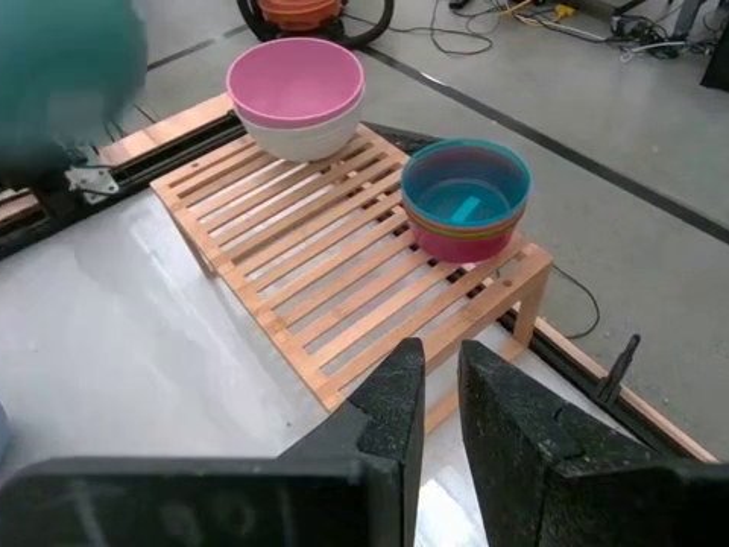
Measured from the camera, the spot at (435,304) is 0.4 m away.
Between the spot at (427,120) and the spot at (682,406), the object deeper in the scene is the spot at (427,120).
In this image, the depth of the spot at (451,76) is roughly 2.7 m.
Of the spot at (258,404) and the spot at (14,222), the one farther from the camera is the spot at (14,222).
From the viewpoint of this photo, the spot at (395,31) is 3.1 m away.
The Euclidean distance from the spot at (427,120) to the spot at (14,222) measures 1.9 m.
